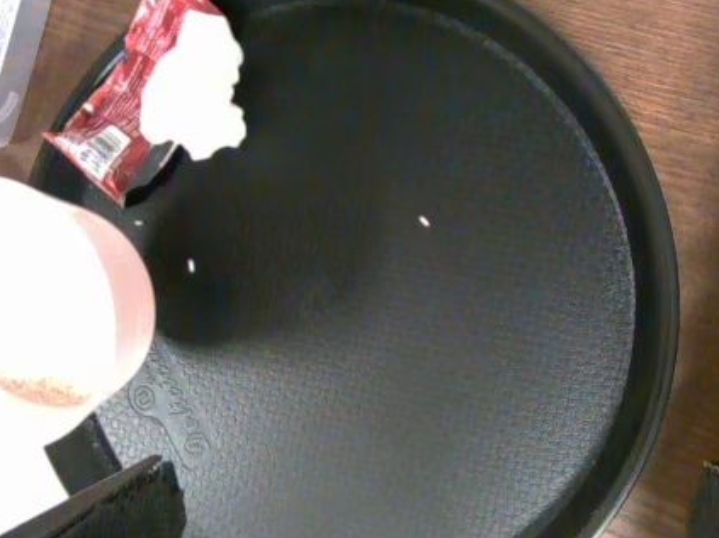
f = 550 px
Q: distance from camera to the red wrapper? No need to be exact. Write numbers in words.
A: thirty centimetres
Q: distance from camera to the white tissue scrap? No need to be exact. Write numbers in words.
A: twenty-eight centimetres
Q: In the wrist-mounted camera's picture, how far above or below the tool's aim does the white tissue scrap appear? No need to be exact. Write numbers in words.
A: up by three centimetres
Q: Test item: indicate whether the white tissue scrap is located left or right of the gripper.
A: left
